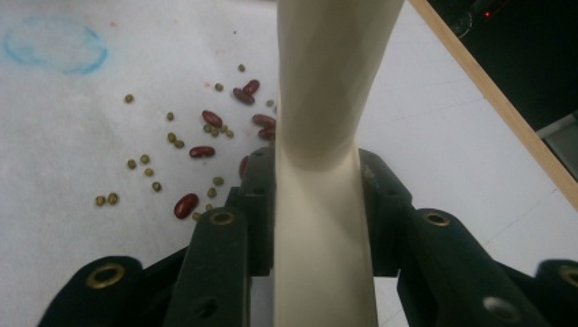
- what is distance between the blue circle @ x=53, y=45 and pixel x=375, y=102
(Unit: inches)
- 9.0 in
- Looking at this photo, what's the depth of pixel x=165, y=230 in inches?
- 5.7 in
- Is pixel x=394, y=255 in front of the blue circle @ x=53, y=45, as seen from the camera?
- yes
- From where this photo was taken, how far away is pixel x=375, y=102 in inches?
- 10.1 in
